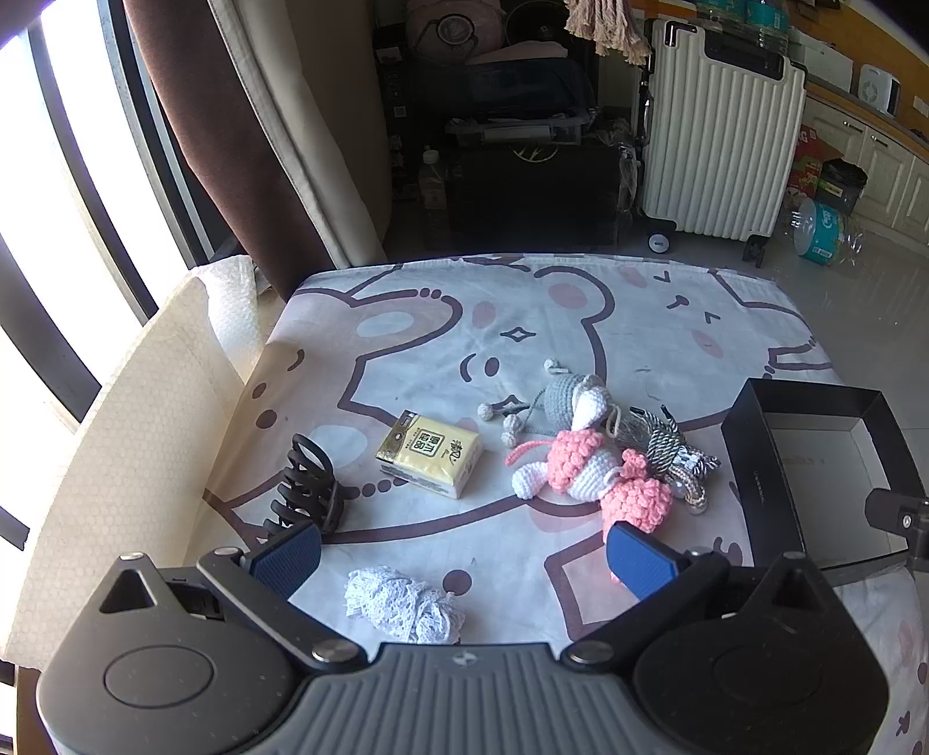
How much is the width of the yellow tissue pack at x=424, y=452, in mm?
76 mm

